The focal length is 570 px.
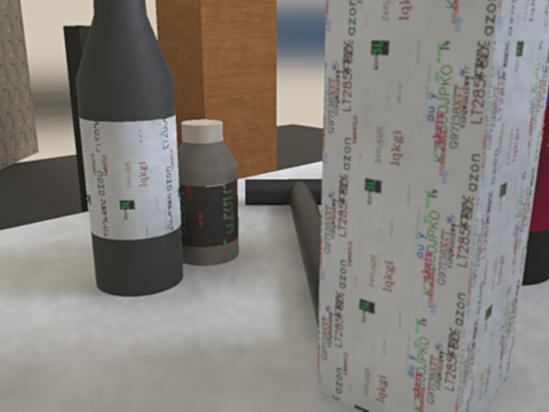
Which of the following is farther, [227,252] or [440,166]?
[227,252]

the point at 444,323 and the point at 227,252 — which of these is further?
the point at 227,252

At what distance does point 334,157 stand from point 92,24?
196 mm

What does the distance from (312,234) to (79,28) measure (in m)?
2.47

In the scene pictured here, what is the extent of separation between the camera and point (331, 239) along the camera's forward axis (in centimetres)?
25.0

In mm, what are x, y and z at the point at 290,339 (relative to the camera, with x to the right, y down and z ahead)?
(9, 76, 324)

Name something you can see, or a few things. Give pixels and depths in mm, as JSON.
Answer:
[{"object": "bottle", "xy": [128, 134], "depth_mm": 350}, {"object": "box", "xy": [429, 177], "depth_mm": 214}]

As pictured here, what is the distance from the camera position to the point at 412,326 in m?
0.23

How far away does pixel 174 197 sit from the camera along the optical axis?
1.253ft

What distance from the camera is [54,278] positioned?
410 millimetres

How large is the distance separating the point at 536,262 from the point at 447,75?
239mm

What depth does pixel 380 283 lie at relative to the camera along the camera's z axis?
239mm

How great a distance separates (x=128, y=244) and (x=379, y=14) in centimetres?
22.6

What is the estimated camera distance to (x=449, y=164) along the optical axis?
0.682 ft

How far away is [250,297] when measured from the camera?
0.38m

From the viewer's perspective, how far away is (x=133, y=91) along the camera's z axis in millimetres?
345

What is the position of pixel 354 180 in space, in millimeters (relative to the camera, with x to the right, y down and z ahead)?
(33, -10, 236)

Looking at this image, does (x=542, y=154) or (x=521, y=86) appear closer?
(x=521, y=86)
